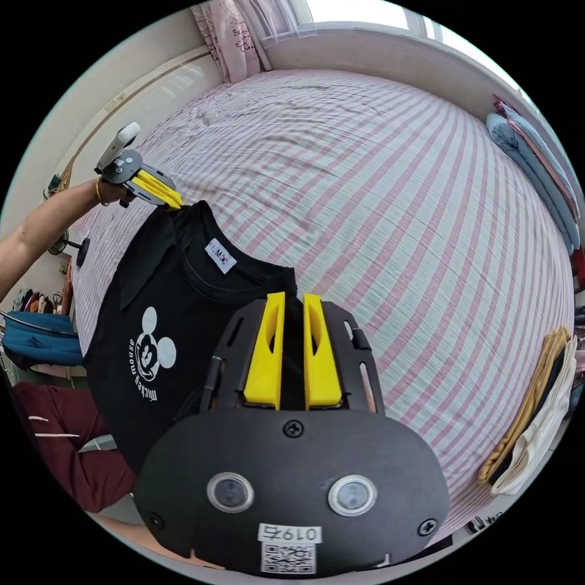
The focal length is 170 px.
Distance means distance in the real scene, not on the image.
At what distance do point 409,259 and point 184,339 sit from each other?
1.248 ft

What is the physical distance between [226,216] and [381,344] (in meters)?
0.341

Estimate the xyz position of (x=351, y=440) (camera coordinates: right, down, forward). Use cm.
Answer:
(1.8, 4.6, 4.1)

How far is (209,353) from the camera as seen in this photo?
23.8cm

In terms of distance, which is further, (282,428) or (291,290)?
(291,290)

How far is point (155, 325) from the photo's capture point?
0.277 m

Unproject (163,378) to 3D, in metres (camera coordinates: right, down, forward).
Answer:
(-0.254, 0.157, 0.248)

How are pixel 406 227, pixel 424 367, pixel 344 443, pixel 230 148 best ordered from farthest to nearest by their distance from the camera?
1. pixel 230 148
2. pixel 406 227
3. pixel 424 367
4. pixel 344 443

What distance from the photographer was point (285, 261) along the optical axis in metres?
0.247

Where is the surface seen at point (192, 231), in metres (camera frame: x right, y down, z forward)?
(-0.211, -0.135, 0.303)

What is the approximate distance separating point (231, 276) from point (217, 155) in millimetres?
422

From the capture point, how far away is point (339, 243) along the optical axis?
0.770ft

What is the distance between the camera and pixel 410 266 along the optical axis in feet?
0.678

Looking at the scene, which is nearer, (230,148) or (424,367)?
(424,367)

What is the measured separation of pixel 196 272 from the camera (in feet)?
0.896

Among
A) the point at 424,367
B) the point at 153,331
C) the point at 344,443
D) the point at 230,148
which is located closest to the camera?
the point at 344,443

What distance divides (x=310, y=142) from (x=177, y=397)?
0.589 meters

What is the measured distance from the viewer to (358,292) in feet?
0.713

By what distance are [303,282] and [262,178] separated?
24.1 cm

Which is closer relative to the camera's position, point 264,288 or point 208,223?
point 264,288

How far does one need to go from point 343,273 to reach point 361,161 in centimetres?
24.4

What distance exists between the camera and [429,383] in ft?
0.562

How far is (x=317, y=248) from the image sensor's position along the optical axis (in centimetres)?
24.0
